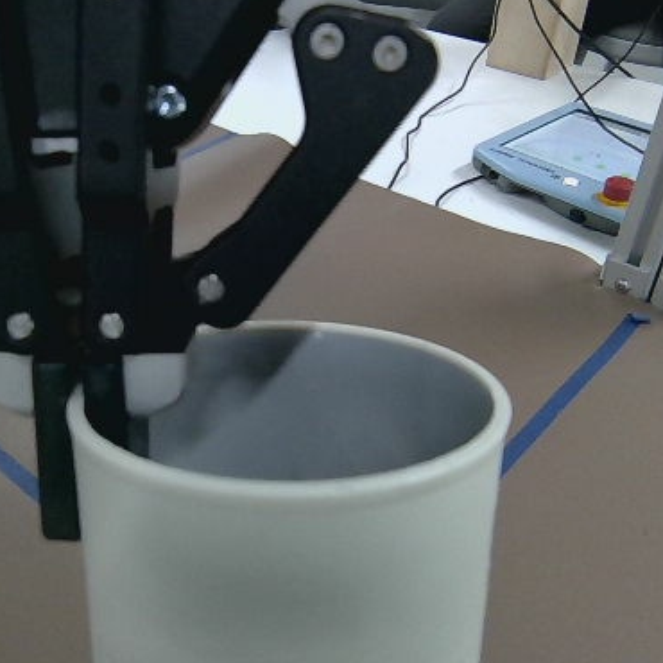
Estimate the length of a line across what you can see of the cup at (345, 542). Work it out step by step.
True size ≈ 8.2 cm
Opposite edges: (83, 542), (491, 542)
Size in pixels = 491 - 83 = 408 px
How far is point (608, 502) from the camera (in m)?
0.420
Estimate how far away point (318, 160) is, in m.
0.146
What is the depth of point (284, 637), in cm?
15.0
